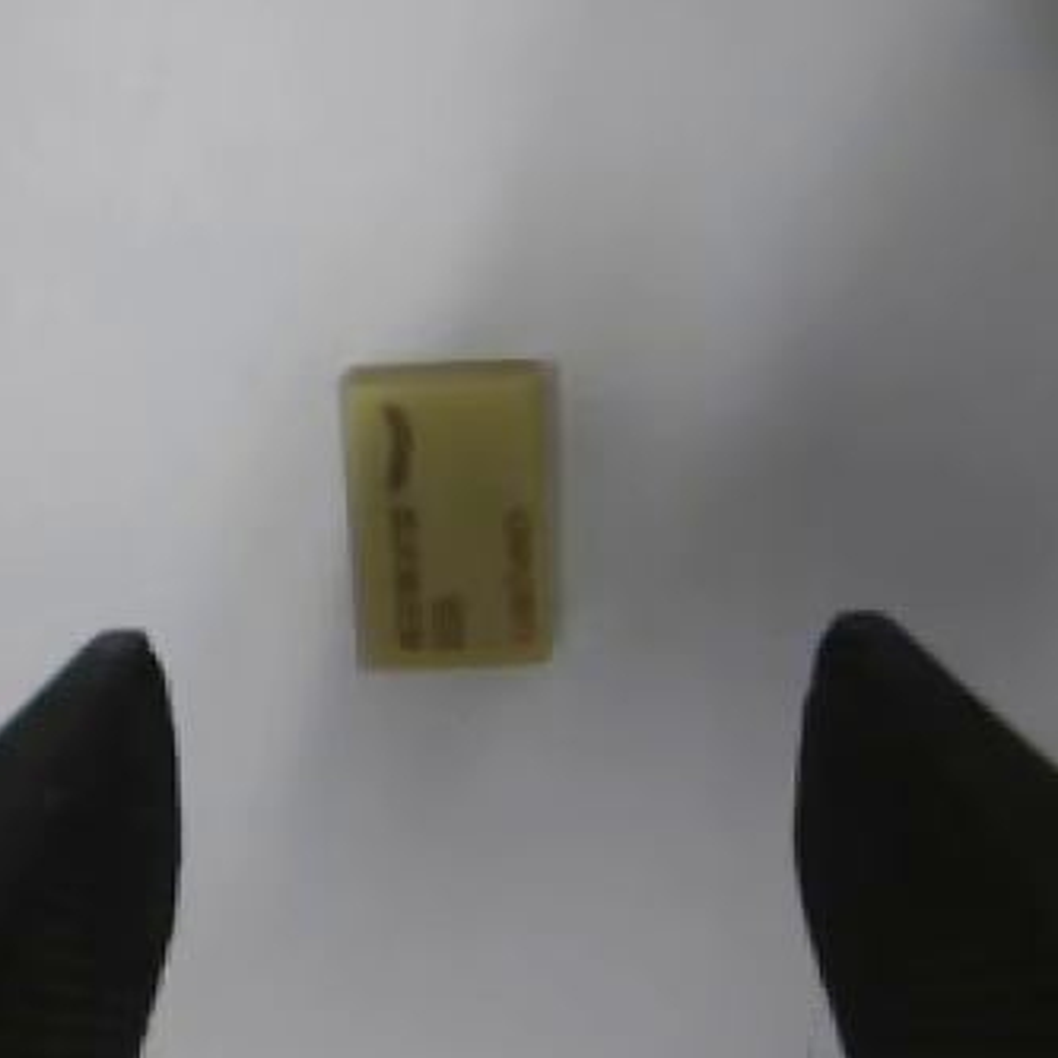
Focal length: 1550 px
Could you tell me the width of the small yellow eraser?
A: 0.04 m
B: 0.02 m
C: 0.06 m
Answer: B
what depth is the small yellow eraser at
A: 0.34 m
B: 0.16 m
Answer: B
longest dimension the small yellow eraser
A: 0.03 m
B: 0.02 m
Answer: A
